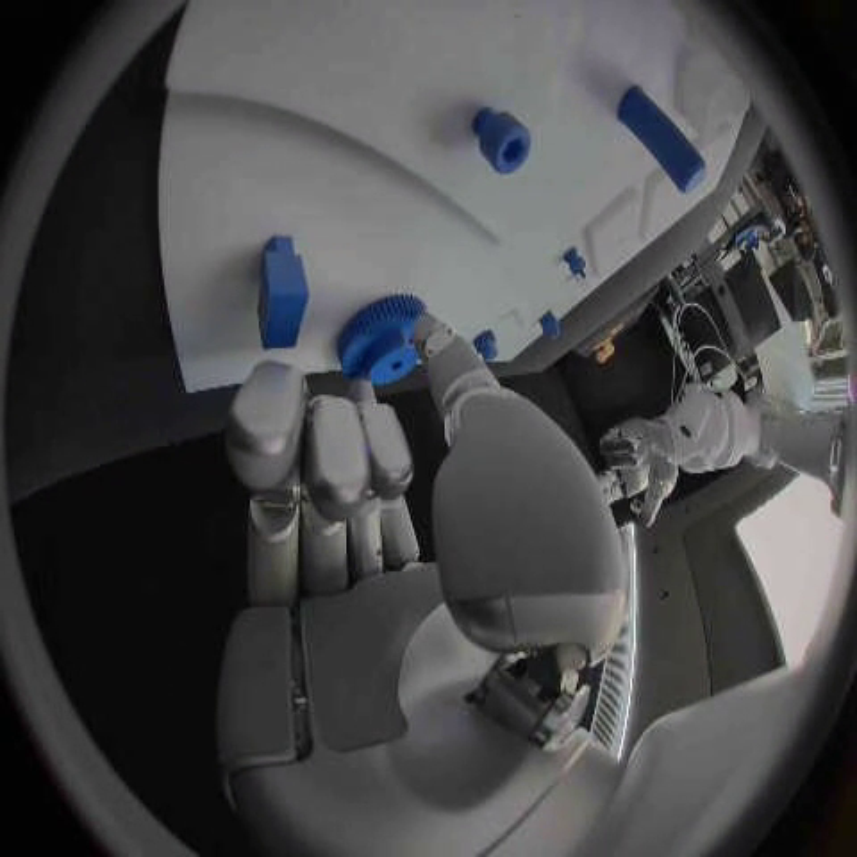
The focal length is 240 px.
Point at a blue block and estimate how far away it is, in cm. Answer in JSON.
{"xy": [279, 291], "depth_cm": 5.7}
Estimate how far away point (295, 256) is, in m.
0.064
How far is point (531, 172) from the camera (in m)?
0.076
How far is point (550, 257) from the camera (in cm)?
15.2
